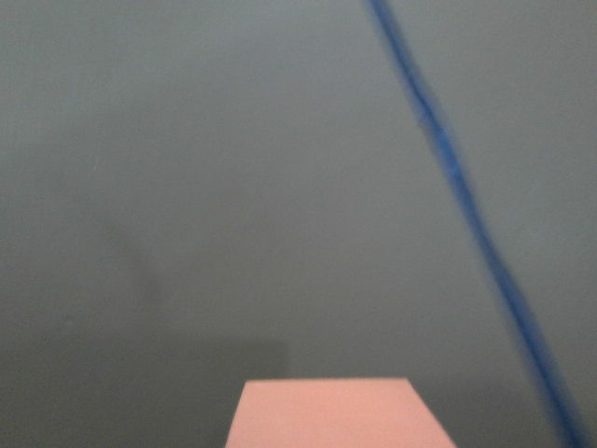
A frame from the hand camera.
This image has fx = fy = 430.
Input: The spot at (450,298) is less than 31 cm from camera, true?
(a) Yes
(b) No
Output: (a) Yes
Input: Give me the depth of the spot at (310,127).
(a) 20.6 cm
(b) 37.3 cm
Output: (a) 20.6 cm
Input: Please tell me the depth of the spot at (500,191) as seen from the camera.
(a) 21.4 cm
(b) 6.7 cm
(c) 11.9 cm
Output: (a) 21.4 cm
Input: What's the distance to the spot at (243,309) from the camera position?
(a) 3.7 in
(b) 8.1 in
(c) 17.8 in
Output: (b) 8.1 in
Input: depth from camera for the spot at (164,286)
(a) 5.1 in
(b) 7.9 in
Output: (b) 7.9 in
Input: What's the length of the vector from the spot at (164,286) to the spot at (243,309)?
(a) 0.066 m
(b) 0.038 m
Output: (b) 0.038 m
